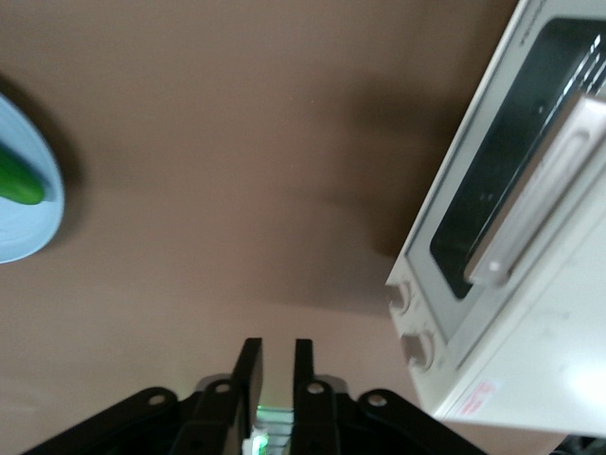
[request] For my depth test, please say which of the surface at (531, 434) and the oven door near (492, 171) is the farther object.
[reply] the surface at (531, 434)
